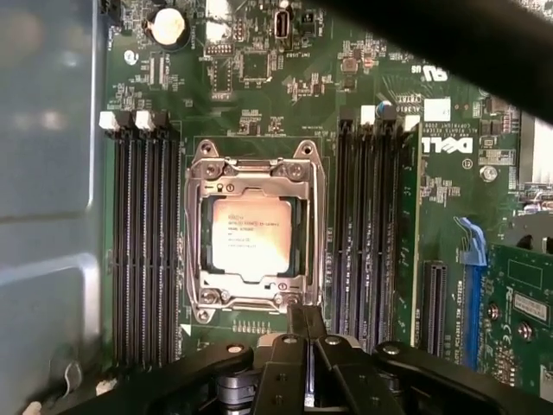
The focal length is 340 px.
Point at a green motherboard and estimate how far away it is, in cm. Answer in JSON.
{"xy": [252, 90], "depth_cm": 18.6}
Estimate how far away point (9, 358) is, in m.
0.148
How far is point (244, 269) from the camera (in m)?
0.182
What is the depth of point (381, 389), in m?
0.082
